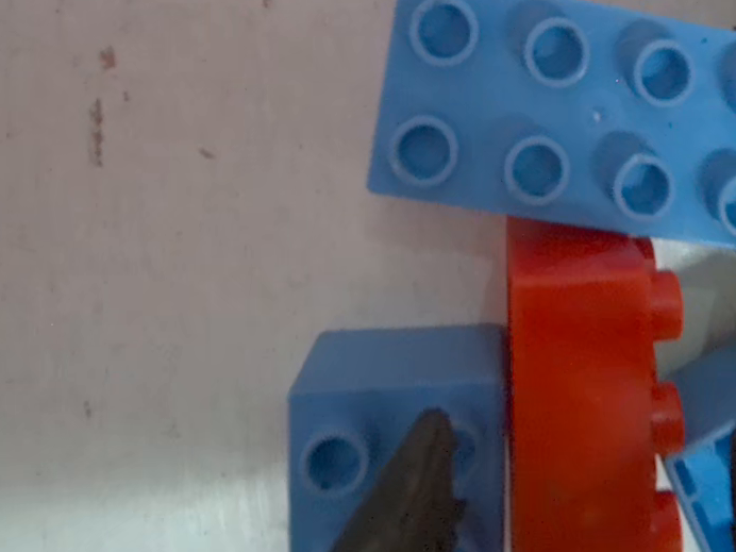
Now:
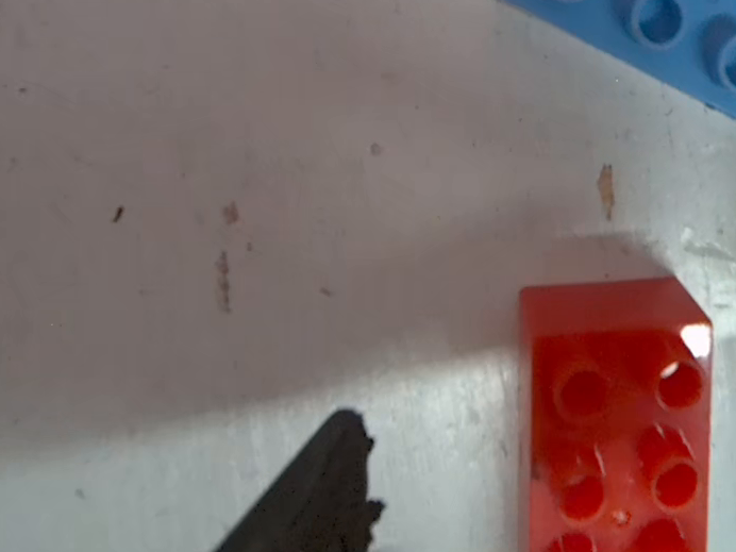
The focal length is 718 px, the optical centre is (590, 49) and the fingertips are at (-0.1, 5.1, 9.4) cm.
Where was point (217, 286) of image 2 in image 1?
[89, 136]
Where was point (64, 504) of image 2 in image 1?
out of view
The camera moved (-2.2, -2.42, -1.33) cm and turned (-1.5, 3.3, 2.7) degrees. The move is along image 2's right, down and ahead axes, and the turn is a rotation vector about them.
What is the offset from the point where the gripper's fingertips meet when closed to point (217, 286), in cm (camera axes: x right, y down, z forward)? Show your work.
In image 1: (89, 136)
Lens distortion: small
Without the rotation = (89, 136) rotated by (1.5, -3.3, -2.7) degrees = (31, 146)
Shift in x = 31 - 217 = -186 px
Pixels from centre = 31 - 590 = -559 px
Depth = (focal length × move right - pixels from centre × move ahead) / shift = (718 × (-2.2) - (-559) × (-1.33)) / (-186) = (-1579.6 - 743.47) / (-186) = -2323.07 / (-186) = 12.5 cm
Right of the camera ≈ -6.5 cm
Down from the camera ≈ 3.9 cm
From the fingertips = (right, down, depth) - fingertips = (-6.5, 3.9, 12.5) - (-0.1, 5.1, 9.4) = (-6.4, -1.2, 3.1) cm
Would the fingertips close on that exact spot? no
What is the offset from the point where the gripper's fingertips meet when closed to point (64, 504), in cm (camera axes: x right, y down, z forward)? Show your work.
In image 1: out of view, so can't triangulate
Depth by eye ≈ 12.2 cm
Right of the camera ≈ -9.0 cm
Down from the camera ≈ 7.3 cm
From the fingertips = (right, down, depth) - fingertips = (-9.0, 7.3, 12.2) - (-0.1, 5.1, 9.4) = (-8.9, 2.2, 2.8) cm
Would the fingertips close on that exact spot? no
